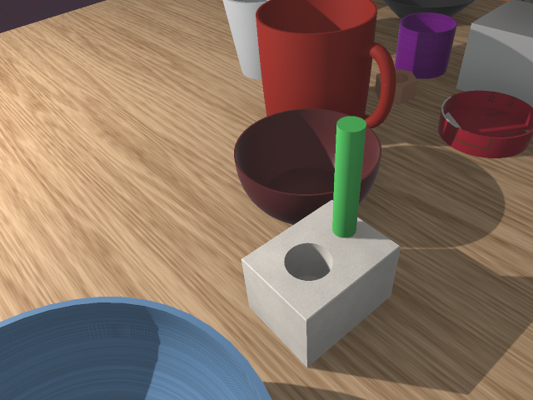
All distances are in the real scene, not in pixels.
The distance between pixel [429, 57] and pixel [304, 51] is 6.9 inches.
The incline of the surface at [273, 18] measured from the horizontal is 90°.
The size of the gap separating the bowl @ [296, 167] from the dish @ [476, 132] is 3.2 inches.
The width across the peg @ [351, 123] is 0.5 inches.
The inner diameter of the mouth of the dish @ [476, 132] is 2.6 inches.
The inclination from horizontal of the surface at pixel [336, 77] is 89°.
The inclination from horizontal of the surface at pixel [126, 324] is 73°.
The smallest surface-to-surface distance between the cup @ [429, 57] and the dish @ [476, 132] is 2.4 inches.
